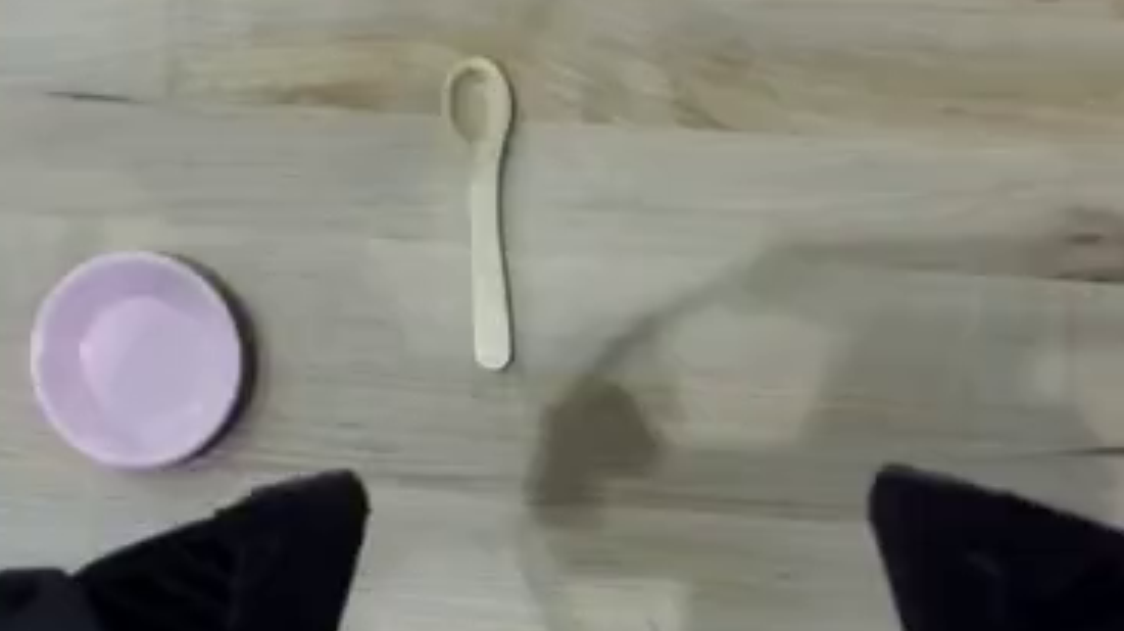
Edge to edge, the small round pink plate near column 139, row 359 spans 83mm.
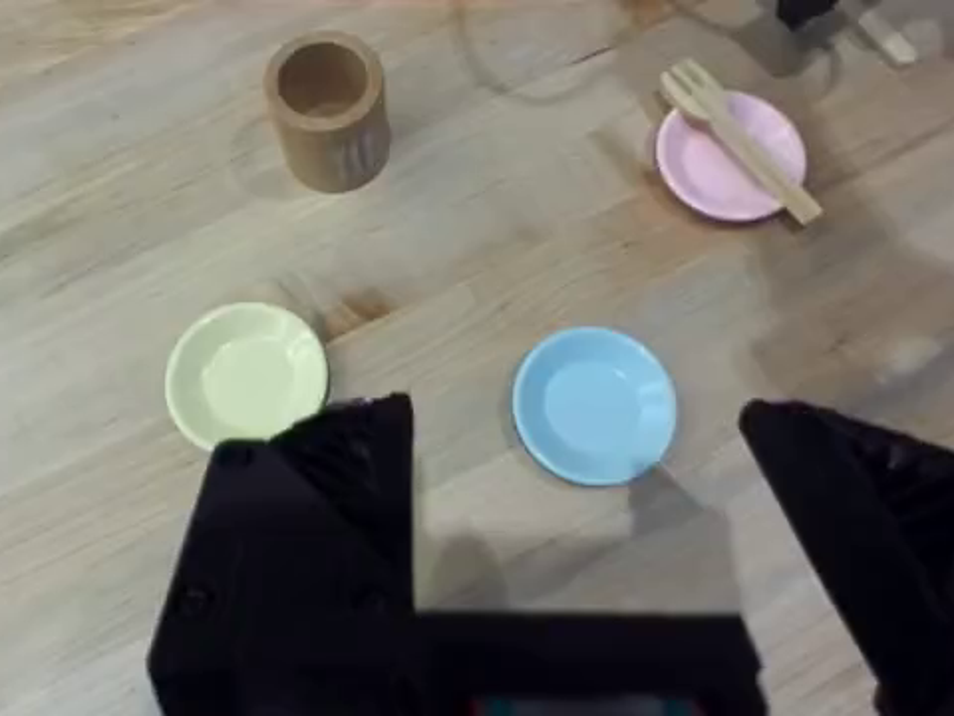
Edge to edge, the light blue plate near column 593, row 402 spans 79mm.
